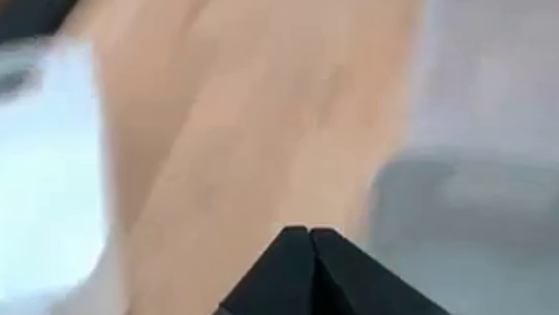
Can you estimate how far pixel (498,242) is from pixel (120,190)? Report lengths in mm. No need to be exact.
255 mm
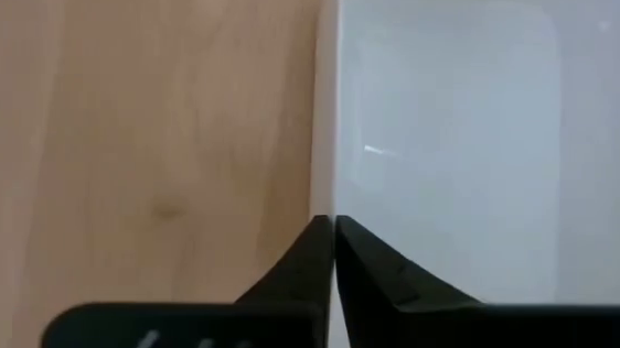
Can you estimate how far pixel (195,133) is from pixel (195,10)? Report lengths in mm. No need to be exact.
51 mm
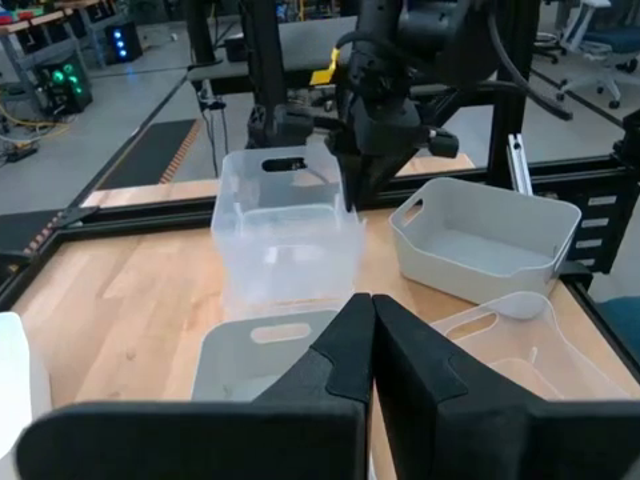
Can you estimate how far pixel (175,128) is from pixel (472,223)? Report lengths in mm. No need to be exact.
3333 mm
